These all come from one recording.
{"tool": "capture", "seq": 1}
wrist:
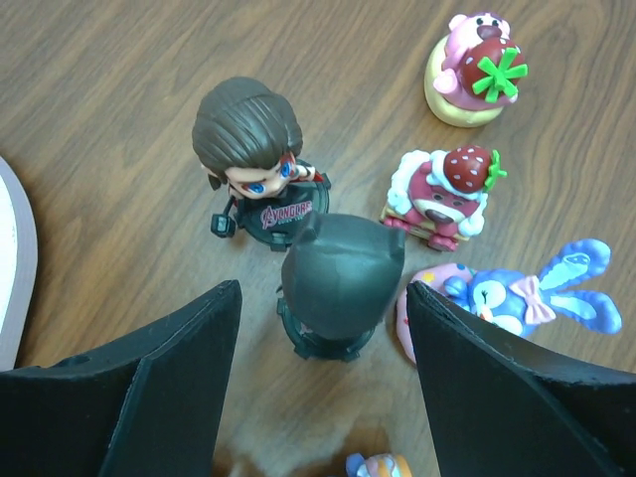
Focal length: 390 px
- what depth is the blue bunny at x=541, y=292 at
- Approximately 173 millimetres.
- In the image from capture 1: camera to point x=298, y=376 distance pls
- Approximately 216 millimetres.
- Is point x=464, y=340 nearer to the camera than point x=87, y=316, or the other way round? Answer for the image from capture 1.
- Point x=464, y=340.
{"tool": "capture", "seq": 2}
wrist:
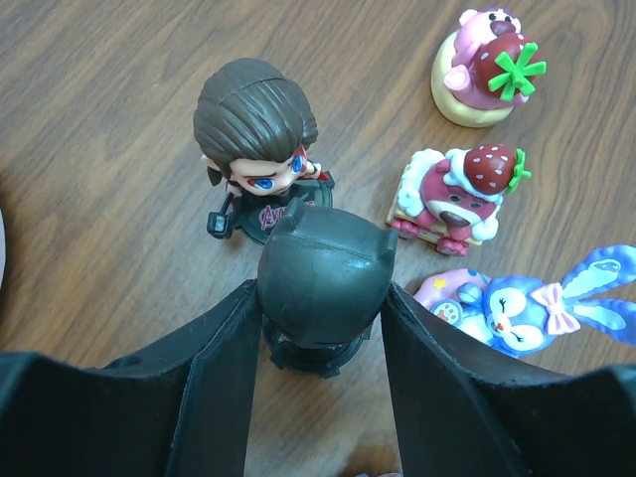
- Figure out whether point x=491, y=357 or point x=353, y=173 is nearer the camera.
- Point x=491, y=357.
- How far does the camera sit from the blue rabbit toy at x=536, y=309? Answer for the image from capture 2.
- Approximately 167 millimetres.
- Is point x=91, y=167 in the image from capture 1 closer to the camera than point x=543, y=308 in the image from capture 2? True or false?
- False.
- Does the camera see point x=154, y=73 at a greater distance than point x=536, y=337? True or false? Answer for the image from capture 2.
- True.
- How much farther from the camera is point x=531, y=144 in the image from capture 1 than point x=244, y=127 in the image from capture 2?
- 120 millimetres.
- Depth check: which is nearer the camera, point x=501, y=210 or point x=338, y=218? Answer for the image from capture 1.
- Point x=338, y=218.
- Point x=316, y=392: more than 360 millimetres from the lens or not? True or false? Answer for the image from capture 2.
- False.
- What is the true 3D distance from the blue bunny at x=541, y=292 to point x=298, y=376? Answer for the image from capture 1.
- Approximately 130 millimetres.
